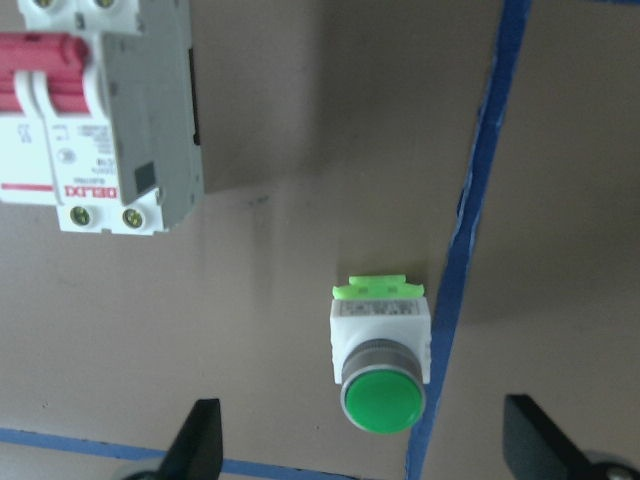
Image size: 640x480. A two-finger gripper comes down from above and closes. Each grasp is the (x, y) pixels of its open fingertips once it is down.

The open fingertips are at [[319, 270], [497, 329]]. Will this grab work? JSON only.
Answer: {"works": false, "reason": "slips"}

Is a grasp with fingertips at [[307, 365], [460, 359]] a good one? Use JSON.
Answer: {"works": true}

